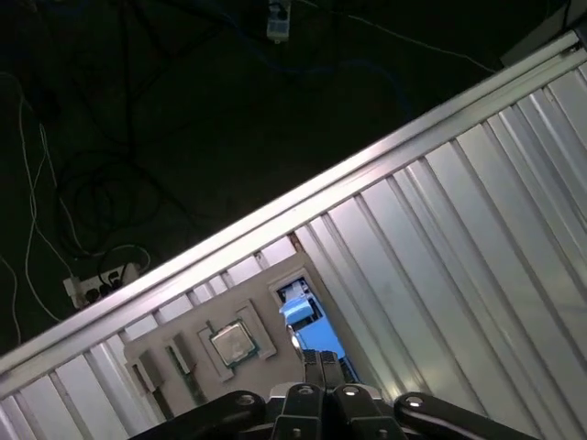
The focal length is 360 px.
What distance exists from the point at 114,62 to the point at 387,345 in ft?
4.145

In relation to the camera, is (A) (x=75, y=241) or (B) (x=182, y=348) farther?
(A) (x=75, y=241)

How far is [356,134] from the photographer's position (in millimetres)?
1222

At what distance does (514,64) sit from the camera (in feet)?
1.276

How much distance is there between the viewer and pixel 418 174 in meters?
0.383

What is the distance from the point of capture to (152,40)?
44.51 inches

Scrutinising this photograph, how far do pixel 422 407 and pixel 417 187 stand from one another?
309 millimetres

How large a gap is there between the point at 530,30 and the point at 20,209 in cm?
185.5

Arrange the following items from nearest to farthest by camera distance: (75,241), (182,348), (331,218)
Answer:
(182,348) < (331,218) < (75,241)

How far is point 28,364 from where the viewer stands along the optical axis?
36.3 cm

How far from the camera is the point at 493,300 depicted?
38.1 cm

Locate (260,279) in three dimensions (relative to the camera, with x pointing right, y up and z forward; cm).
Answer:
(-3.3, -5.5, 36.8)

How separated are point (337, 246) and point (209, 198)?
2.904 feet

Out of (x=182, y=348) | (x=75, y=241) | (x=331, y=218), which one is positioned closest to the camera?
(x=182, y=348)

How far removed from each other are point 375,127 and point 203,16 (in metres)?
0.674

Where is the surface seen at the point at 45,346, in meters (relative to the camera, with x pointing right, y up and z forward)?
(-0.251, -0.124, 0.363)

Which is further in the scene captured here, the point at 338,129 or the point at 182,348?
the point at 338,129

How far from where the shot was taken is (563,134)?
15.35 inches

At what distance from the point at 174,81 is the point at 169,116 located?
0.399 feet

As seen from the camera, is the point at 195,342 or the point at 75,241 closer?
the point at 195,342

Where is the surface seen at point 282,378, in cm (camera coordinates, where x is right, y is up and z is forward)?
(-1.1, -15.4, 36.3)

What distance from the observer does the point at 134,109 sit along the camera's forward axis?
1195 mm

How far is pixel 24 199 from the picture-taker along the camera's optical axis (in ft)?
3.894
